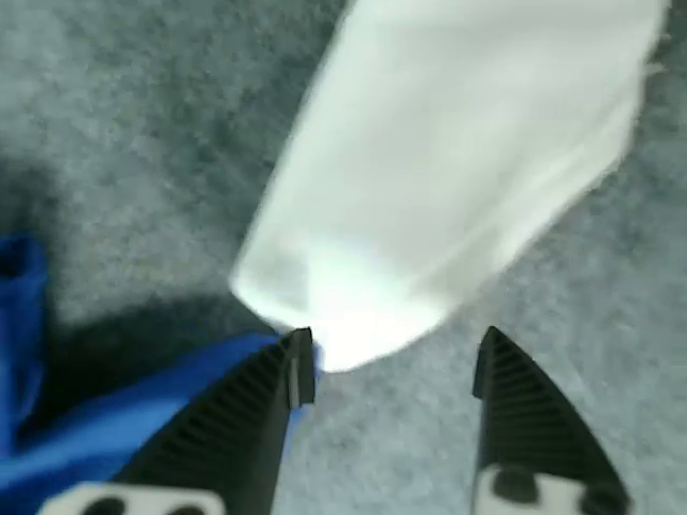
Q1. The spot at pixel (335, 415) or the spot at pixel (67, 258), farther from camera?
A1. The spot at pixel (335, 415), I'd say.

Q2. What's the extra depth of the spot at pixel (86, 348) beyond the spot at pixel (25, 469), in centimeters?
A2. I'd say 2.5 centimetres.

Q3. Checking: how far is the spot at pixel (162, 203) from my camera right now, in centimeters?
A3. 13.1 centimetres, roughly.

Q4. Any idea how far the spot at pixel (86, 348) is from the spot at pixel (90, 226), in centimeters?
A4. I get 4.1 centimetres.

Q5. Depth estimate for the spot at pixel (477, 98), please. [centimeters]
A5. Roughly 12.1 centimetres from the viewpoint.

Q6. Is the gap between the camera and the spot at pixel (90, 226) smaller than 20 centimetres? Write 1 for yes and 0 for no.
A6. 1

